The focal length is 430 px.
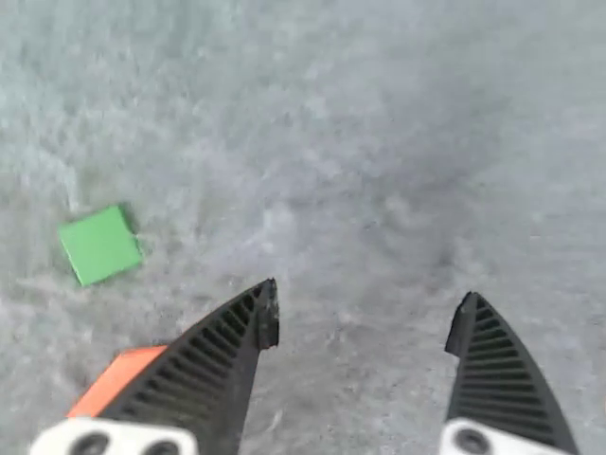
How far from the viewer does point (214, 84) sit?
0.26 metres

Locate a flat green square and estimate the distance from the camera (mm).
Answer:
(99, 245), 250 mm

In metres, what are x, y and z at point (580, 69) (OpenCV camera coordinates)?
(0.205, -0.121, 0.326)

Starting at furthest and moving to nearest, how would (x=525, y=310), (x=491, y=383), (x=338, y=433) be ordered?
(x=525, y=310) > (x=338, y=433) > (x=491, y=383)

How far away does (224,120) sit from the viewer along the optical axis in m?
0.26

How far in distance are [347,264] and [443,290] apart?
0.08 m

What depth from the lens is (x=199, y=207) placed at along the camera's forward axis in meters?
0.26

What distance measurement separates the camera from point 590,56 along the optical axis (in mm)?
328

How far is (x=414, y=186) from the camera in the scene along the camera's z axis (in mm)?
297

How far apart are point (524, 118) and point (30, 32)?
323 mm

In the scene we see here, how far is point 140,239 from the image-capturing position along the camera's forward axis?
255mm

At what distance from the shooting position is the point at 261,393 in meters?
0.28

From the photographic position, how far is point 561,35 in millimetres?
320

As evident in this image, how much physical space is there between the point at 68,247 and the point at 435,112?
0.815ft

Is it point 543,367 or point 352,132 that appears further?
point 543,367

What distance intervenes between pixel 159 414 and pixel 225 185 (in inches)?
7.72

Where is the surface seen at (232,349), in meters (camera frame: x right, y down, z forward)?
(-0.019, 0.029, 0.102)

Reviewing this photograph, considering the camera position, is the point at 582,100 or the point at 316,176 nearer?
the point at 316,176
